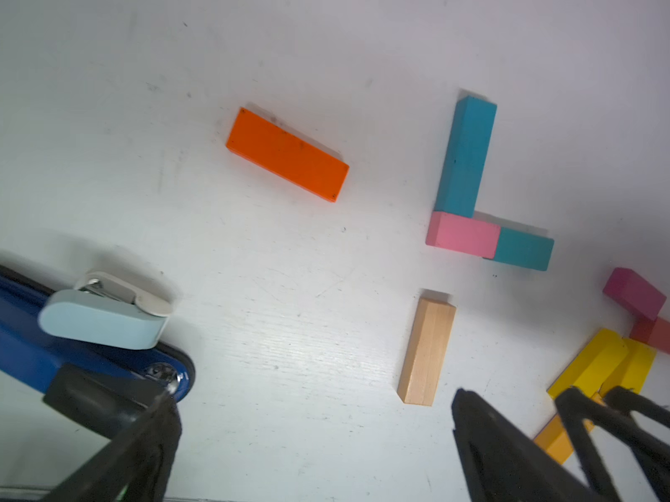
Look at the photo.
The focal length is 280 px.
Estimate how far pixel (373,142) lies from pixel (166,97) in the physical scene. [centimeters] Just about 15.9 centimeters.
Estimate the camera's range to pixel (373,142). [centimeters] Looks like 23.4 centimeters.
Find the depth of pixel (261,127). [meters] Approximately 0.199 meters.
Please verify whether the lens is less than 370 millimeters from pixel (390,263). yes
